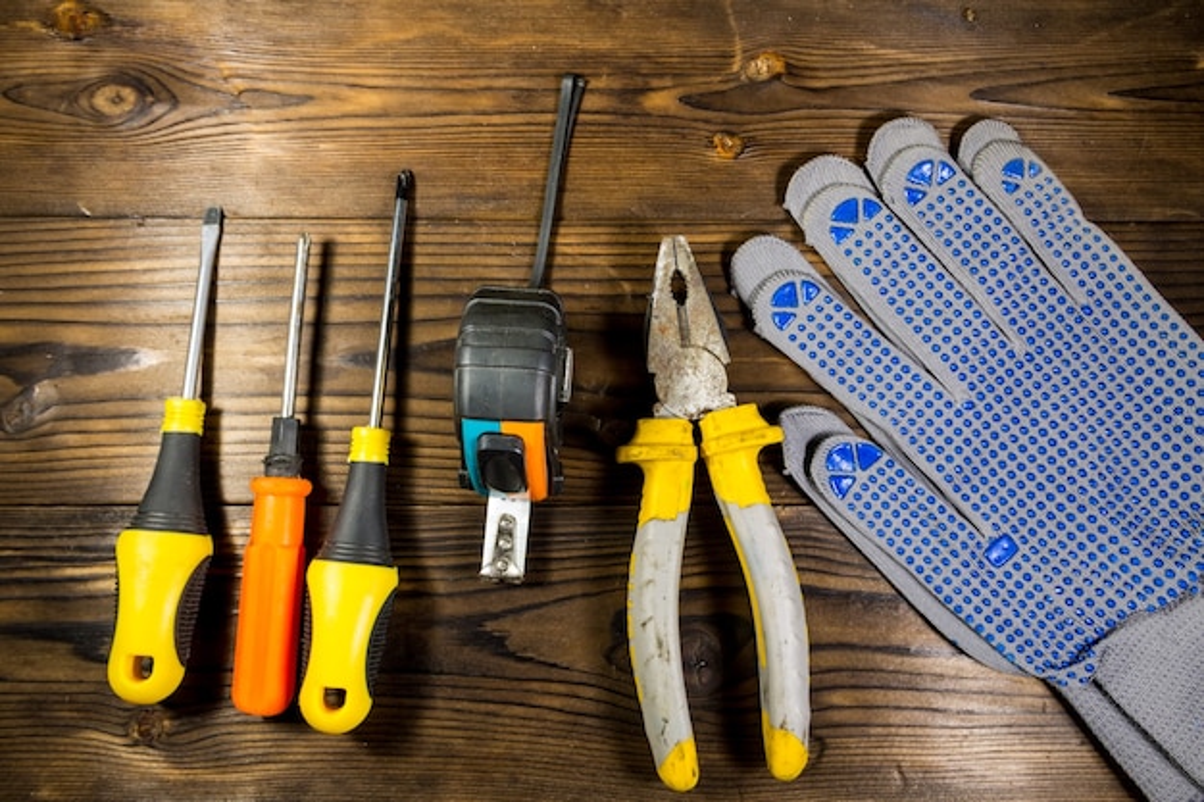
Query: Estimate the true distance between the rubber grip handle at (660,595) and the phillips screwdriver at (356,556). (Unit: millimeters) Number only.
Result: 112
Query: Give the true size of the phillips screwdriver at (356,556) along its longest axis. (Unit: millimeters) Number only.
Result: 203
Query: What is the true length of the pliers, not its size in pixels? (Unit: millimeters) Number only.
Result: 200
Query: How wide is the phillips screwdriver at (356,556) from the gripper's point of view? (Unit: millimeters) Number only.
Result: 27
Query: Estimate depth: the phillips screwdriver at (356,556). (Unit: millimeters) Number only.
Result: 510
